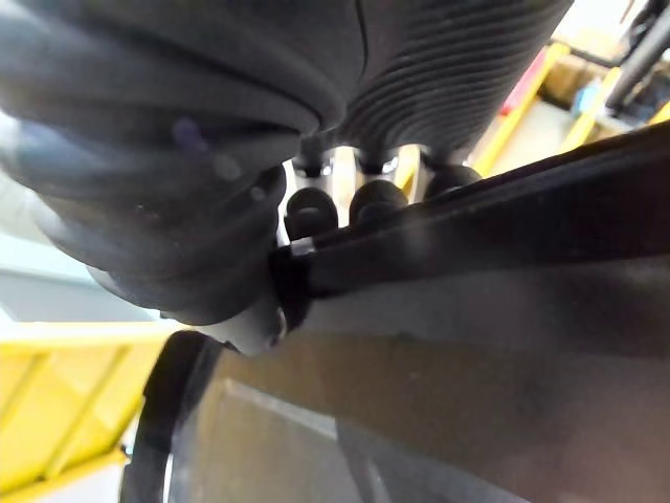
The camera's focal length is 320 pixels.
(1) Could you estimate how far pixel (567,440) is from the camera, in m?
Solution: ~0.063 m.
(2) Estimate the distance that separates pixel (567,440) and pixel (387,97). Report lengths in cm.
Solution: ~8.2 cm.
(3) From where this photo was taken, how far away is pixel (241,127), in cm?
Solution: ~5.2 cm.
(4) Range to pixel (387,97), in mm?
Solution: ~73 mm.
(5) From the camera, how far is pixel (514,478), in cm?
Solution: ~7.1 cm.
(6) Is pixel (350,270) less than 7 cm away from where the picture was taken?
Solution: No.
